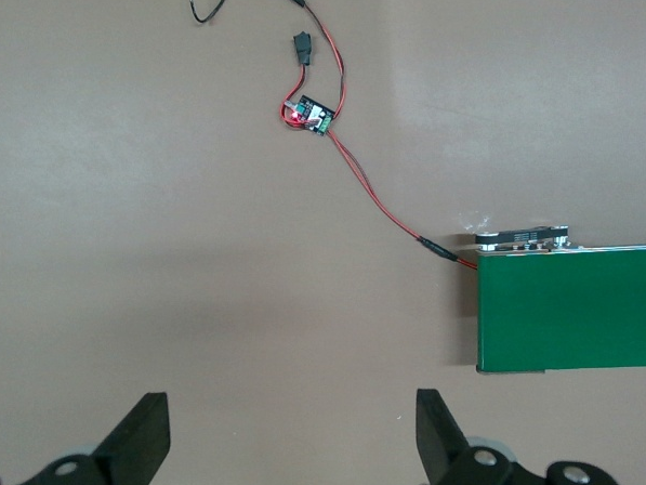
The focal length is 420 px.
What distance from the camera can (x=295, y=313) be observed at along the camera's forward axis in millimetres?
599

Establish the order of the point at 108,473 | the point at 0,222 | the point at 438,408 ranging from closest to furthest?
the point at 108,473, the point at 438,408, the point at 0,222

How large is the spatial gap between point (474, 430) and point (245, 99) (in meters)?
0.573

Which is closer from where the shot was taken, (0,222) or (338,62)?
(338,62)

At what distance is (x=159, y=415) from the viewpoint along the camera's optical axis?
0.467 ft

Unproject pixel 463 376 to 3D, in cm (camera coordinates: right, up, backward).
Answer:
(20.2, -19.2, -60.2)

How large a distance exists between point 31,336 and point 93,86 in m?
0.380

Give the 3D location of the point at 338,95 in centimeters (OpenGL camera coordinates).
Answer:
(2.0, 19.2, -54.9)

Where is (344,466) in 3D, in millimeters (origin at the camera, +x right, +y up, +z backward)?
(33, -339, -632)

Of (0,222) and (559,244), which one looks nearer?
(559,244)

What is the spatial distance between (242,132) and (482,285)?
1.203 feet

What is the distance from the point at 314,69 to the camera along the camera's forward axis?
545mm

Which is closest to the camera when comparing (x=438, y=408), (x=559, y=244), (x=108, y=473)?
(x=108, y=473)

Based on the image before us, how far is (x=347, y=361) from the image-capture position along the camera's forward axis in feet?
1.989

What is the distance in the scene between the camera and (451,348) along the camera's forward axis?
0.596 meters

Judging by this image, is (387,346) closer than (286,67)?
No

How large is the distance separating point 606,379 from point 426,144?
0.421 m

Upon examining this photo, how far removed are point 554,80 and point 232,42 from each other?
42.0 centimetres

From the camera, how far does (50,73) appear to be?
562 mm

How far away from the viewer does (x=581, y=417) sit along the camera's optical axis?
1.979 feet

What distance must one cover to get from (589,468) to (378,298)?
0.493 meters

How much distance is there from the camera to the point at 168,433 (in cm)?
15.4

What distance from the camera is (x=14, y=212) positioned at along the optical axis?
0.595 meters
